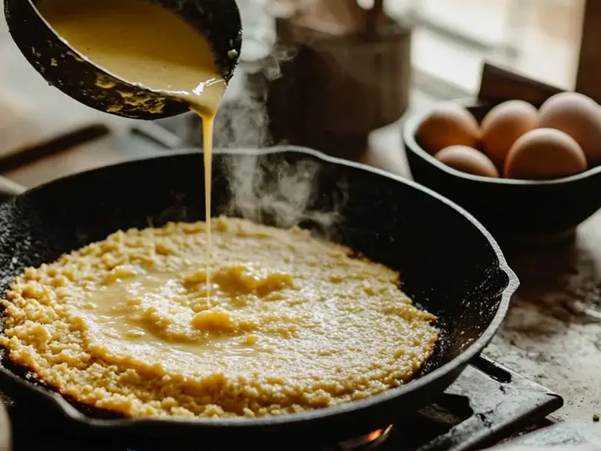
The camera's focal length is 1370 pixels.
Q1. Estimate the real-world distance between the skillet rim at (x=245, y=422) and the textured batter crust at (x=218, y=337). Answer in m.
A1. 0.140 meters.

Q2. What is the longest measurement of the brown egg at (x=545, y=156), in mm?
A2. 48 millimeters.

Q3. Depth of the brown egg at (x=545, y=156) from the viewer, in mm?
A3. 841 millimeters.

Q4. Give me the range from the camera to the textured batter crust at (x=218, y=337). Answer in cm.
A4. 76.3 centimeters.

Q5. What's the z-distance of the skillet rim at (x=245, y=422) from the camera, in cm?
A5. 62.8 centimeters.

